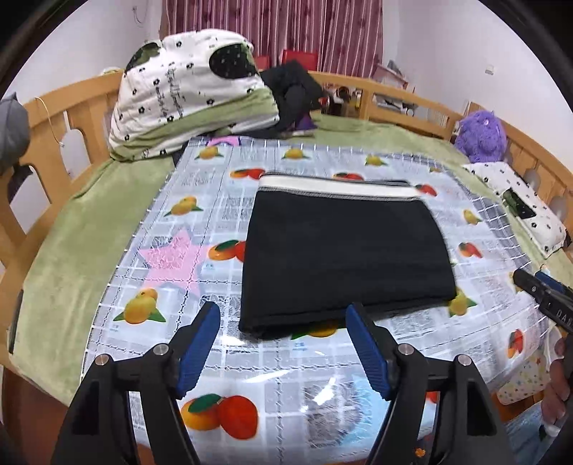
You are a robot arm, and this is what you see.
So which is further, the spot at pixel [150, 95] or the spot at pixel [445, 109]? spot at pixel [445, 109]
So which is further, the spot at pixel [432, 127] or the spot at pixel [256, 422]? spot at pixel [432, 127]
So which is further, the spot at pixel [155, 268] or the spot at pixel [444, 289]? spot at pixel [155, 268]
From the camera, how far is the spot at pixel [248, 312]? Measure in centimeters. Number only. 23.1
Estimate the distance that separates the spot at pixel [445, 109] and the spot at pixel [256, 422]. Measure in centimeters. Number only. 163.1
